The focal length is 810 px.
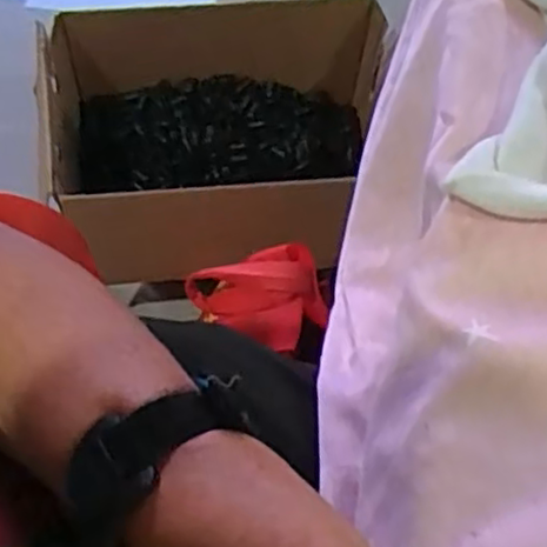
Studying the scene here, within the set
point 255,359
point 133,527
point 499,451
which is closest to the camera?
point 133,527

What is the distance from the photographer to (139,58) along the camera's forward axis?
0.885m

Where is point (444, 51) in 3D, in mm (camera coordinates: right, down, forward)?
(87, -114, 418)

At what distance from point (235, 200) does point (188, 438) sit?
0.525 metres

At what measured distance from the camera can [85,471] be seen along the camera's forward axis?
250 mm

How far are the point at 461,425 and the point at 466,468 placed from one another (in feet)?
0.057

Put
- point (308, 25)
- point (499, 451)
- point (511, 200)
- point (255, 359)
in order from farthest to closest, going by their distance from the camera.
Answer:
1. point (308, 25)
2. point (255, 359)
3. point (511, 200)
4. point (499, 451)

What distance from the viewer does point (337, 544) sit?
0.199 metres

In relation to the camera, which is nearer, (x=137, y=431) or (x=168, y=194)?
(x=137, y=431)

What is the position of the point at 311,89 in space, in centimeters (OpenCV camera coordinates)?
(4.4, -21.5, 95.1)

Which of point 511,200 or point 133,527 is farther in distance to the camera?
point 511,200

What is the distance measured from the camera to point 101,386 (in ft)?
0.848

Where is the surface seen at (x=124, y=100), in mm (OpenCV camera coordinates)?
(-172, -199, 929)

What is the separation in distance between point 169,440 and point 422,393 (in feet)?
0.449

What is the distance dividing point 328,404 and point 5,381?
157 mm

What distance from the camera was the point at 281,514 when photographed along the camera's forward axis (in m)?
0.208

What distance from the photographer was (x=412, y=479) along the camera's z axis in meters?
0.321

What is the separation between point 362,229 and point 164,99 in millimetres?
538

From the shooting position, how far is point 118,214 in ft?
2.457

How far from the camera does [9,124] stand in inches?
46.02

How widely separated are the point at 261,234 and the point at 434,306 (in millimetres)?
431

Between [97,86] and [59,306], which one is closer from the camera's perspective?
[59,306]

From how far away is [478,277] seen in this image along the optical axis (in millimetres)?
355
